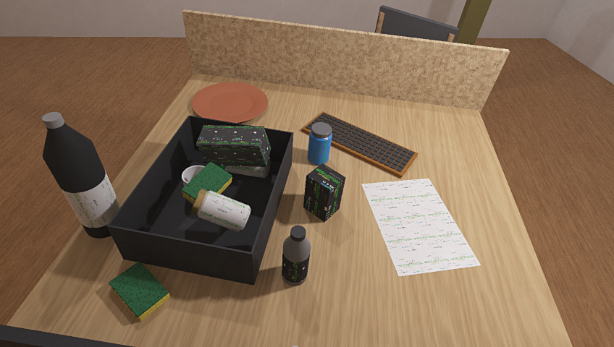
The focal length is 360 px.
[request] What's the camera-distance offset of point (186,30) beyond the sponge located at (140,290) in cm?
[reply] 58
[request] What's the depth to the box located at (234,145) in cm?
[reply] 87
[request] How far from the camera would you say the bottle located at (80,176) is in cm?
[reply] 70
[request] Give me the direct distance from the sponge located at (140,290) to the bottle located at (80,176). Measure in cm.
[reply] 26
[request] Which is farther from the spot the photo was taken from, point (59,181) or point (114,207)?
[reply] point (114,207)
